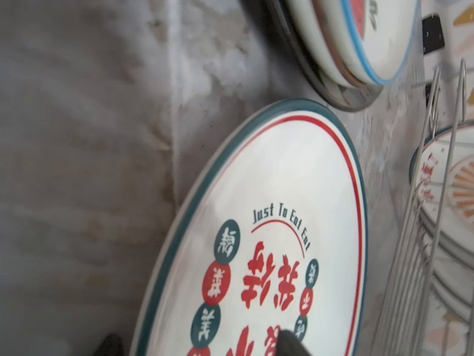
Q1. What's the remaining forward stroke to the red-lettered plate seen at (260, 227)?
1) 8.9 centimetres 2) 16.4 centimetres 3) 4.8 centimetres 4) 30.3 centimetres
A1. 3

Q2. You're looking through the wrist camera. How would you move to aim straight at the red-lettered plate seen at (260, 227)?
1) left: 2.8 centimetres, then up: 1.0 centimetres 2) right: 2.8 centimetres, then up: 1.0 centimetres
A2. 2

